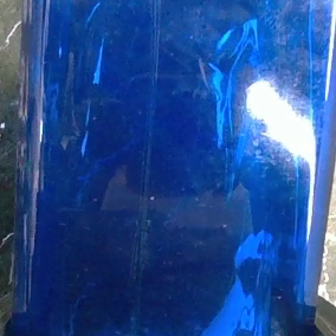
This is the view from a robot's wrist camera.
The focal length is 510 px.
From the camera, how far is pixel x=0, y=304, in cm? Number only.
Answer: 11.5
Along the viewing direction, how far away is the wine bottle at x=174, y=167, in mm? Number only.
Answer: 99
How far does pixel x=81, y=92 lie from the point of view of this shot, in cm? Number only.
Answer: 9.9
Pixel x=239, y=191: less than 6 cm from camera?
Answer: No.
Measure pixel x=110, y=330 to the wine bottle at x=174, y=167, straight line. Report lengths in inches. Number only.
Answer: 1.3
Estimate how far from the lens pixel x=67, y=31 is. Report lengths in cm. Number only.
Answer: 10.0
